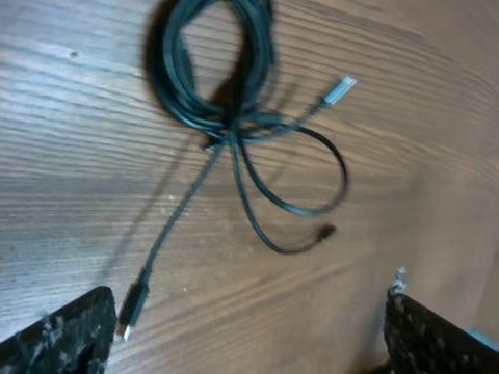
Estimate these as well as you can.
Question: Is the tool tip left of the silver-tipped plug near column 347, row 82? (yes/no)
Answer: yes

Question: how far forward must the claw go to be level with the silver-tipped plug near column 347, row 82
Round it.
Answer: 11 in

